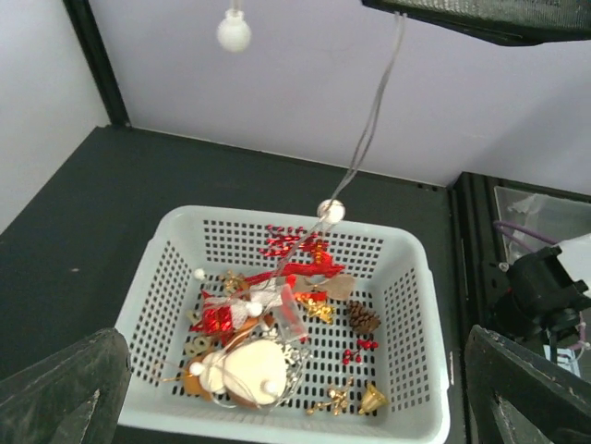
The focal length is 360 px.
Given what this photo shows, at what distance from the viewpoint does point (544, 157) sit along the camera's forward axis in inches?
26.33

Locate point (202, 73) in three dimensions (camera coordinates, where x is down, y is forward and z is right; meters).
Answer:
(-0.279, 0.667, -0.174)

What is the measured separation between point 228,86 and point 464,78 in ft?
1.351

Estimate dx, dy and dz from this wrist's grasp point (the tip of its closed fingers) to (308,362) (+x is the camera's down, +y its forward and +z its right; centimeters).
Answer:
(14.8, 38.3, 1.6)

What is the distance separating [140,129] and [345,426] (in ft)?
2.203

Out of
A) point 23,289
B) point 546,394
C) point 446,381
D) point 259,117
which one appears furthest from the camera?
point 259,117

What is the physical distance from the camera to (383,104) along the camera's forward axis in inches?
25.46

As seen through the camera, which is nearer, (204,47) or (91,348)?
(91,348)

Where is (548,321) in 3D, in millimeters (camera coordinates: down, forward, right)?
(115, 426, 301)

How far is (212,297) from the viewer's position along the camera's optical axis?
51.0 centimetres

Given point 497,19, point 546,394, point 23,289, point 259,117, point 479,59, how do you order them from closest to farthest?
point 546,394 < point 497,19 < point 23,289 < point 479,59 < point 259,117

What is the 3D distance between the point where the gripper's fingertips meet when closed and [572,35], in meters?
0.135

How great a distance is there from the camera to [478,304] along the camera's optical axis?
1.778ft

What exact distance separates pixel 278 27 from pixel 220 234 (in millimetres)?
347

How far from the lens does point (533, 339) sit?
0.505m

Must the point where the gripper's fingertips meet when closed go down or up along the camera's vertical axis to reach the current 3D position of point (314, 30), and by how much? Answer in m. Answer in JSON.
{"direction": "up", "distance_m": 0.341}

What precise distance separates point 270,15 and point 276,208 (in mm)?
309

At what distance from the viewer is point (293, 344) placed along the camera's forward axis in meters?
0.483

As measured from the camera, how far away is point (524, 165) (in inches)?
27.12

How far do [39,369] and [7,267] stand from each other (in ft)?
1.942

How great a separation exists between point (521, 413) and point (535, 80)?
2.135 feet

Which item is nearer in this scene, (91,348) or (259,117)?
(91,348)

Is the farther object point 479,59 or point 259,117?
point 259,117

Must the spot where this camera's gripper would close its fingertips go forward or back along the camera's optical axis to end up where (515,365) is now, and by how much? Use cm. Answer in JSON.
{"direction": "back", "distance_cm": 2.3}

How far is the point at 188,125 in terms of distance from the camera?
0.768 meters

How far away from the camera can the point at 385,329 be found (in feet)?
1.615

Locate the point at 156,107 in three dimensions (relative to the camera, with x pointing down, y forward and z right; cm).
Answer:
(-24.3, 74.9, -29.1)
